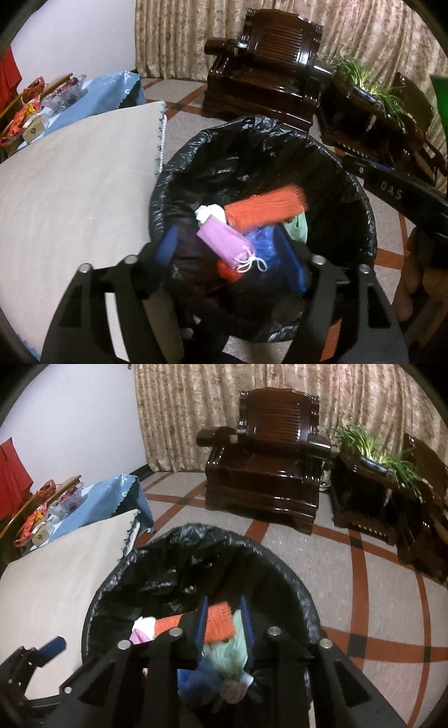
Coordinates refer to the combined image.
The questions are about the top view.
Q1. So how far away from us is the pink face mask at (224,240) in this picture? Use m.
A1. Close to 0.231 meters.

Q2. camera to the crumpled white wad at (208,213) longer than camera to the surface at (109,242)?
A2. yes

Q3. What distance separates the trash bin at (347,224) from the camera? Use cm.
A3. I'd estimate 23.3 centimeters.

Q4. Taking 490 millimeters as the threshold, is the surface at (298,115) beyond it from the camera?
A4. yes

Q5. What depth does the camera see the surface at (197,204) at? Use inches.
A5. About 11.0 inches.

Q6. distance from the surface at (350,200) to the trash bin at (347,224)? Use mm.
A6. Straight line: 41 millimeters.

